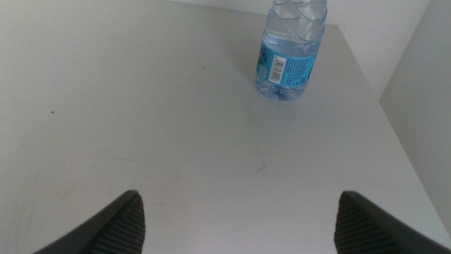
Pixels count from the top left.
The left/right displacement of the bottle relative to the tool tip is 6 cm right.
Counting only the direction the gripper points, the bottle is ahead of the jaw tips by 25 cm.
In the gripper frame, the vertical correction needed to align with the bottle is 5 cm up.
